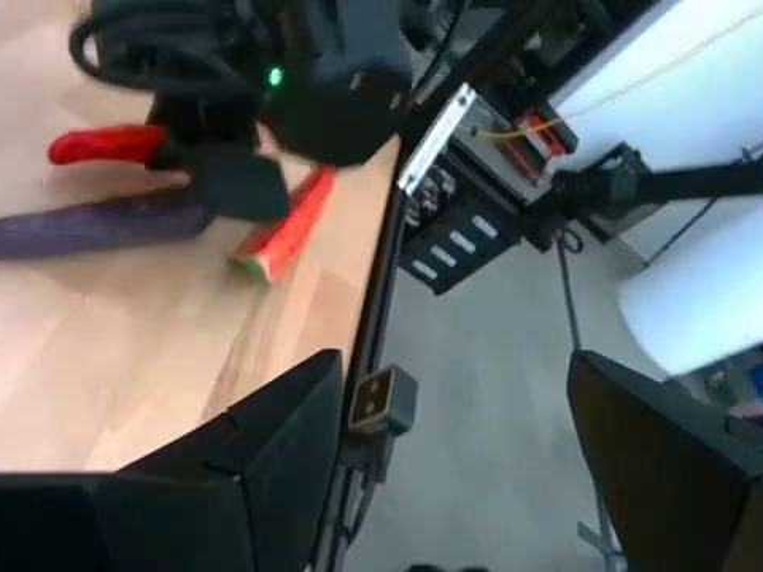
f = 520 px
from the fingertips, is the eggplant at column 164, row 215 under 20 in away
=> Yes.
